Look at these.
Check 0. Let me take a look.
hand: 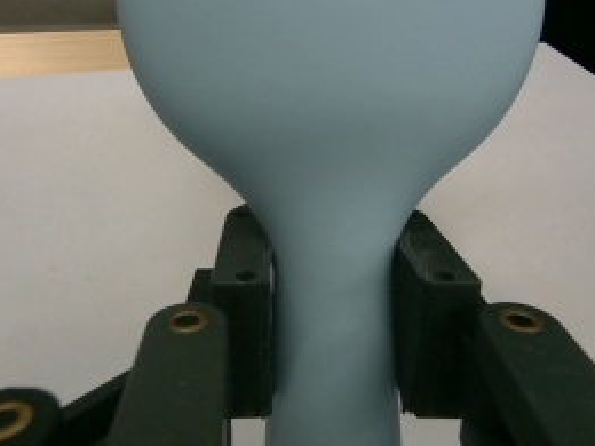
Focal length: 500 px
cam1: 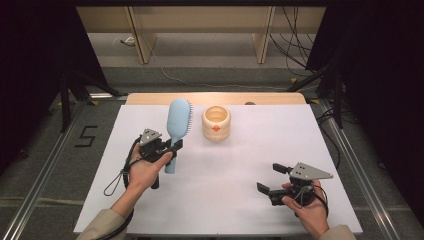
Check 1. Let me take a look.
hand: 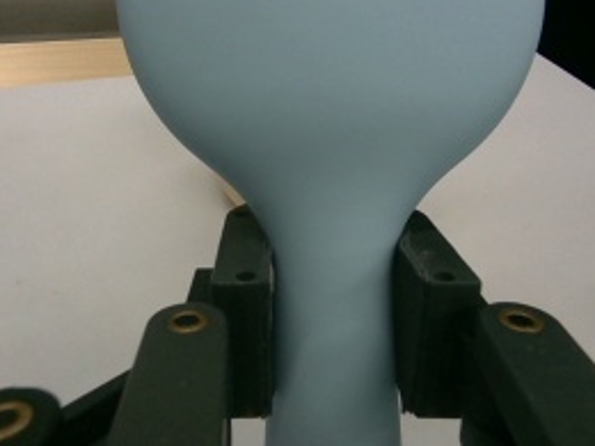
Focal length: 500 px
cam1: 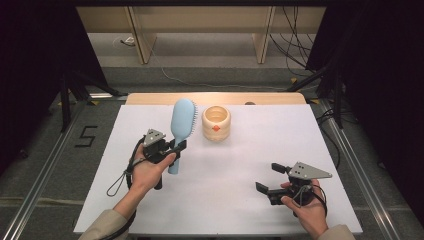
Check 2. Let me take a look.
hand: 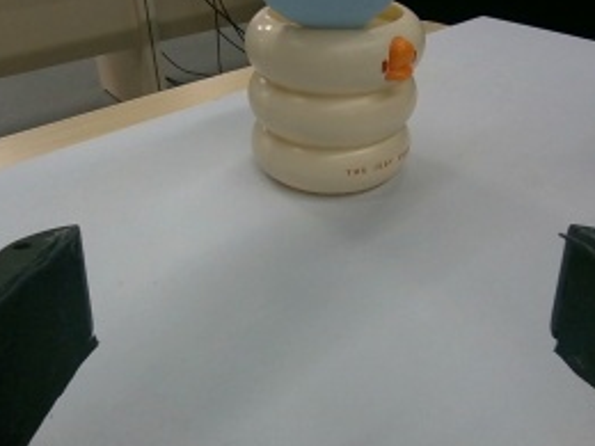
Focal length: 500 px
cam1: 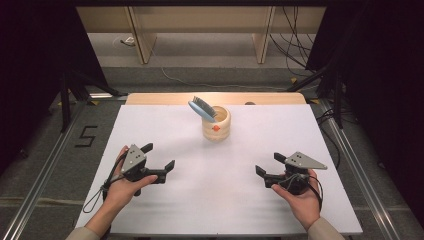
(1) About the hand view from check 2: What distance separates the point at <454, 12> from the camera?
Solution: 49.8 in
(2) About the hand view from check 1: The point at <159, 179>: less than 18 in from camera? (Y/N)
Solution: Y
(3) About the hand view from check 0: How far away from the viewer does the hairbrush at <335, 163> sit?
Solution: 3.1 in
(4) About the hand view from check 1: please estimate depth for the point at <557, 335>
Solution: 2.7 in
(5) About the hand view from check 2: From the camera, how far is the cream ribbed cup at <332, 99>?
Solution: 10.4 in
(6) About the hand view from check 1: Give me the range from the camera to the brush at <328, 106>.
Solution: 3.0 in
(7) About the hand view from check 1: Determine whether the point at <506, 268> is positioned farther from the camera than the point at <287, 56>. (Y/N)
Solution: Y
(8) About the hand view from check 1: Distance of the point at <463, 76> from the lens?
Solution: 3.0 in
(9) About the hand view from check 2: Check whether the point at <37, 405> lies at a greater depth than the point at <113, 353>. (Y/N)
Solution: N
